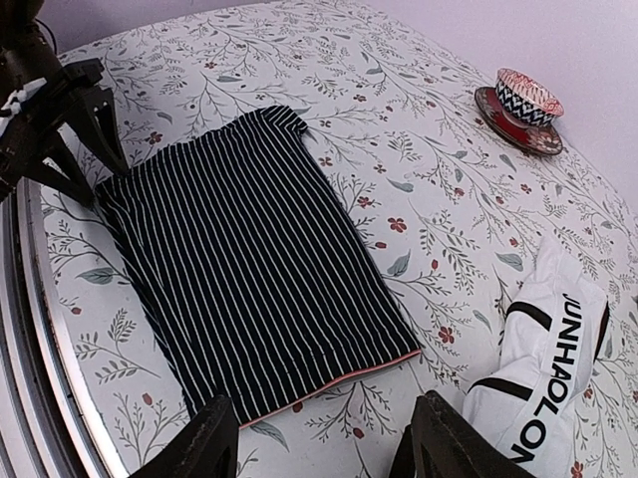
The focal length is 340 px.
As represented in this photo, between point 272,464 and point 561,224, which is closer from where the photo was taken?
point 272,464

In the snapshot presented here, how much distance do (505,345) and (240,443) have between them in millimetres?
202

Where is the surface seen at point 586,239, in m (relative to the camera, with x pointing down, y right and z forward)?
(0.004, 0.329, 0.331)

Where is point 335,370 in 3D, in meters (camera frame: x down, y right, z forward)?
(0.084, 0.009, 0.202)

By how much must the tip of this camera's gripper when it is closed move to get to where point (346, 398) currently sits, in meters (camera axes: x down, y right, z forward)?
(0.053, 0.015, 0.110)

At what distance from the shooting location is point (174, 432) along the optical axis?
172 millimetres

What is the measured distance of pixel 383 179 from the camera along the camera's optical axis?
322 mm

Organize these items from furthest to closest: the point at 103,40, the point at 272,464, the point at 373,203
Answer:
the point at 103,40, the point at 373,203, the point at 272,464

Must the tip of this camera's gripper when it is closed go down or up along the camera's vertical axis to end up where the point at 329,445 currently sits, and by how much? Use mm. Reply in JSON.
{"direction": "down", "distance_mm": 78}

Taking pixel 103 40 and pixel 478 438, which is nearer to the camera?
pixel 478 438

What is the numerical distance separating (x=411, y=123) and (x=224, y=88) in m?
0.231

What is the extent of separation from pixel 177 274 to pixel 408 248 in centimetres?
18.4

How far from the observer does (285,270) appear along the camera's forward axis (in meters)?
0.242

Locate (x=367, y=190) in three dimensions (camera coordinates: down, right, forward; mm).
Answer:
(-42, 43, 310)

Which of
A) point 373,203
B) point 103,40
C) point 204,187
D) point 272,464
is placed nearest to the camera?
point 272,464

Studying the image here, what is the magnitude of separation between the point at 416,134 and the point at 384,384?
0.925 feet

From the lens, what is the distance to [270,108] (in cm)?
33.1

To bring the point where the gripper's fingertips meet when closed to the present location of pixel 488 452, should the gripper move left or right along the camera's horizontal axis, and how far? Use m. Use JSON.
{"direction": "right", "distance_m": 0.035}

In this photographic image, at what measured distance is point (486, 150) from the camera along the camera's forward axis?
15.24 inches

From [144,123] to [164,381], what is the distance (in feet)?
0.882

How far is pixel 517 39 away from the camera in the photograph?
45.9 centimetres

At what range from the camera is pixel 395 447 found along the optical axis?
7.38 inches

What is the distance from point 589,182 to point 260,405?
21.19 inches

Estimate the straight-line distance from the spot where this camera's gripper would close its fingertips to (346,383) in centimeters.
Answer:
12.4

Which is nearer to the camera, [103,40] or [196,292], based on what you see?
[196,292]

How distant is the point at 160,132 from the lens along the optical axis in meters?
0.316

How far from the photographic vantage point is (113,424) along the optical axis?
0.542 feet
